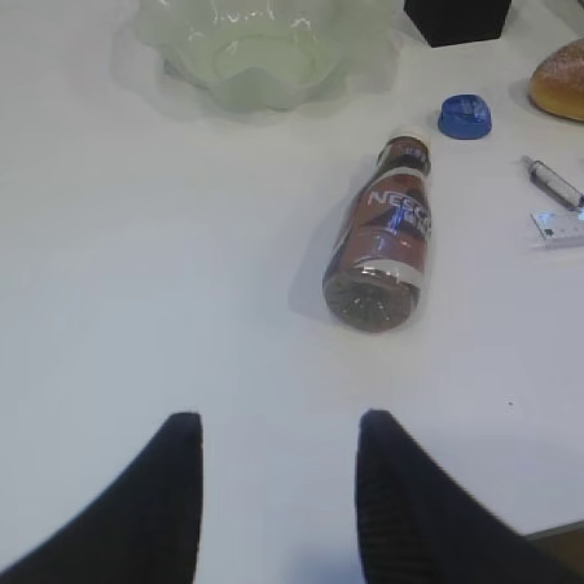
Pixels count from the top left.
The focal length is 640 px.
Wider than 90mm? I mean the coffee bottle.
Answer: no
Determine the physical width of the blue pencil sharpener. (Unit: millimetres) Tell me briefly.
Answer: Somewhere near 40mm.
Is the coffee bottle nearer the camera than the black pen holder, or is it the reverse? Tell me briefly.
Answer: The coffee bottle.
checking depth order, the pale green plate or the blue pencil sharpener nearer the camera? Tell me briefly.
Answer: The blue pencil sharpener is nearer the lens.
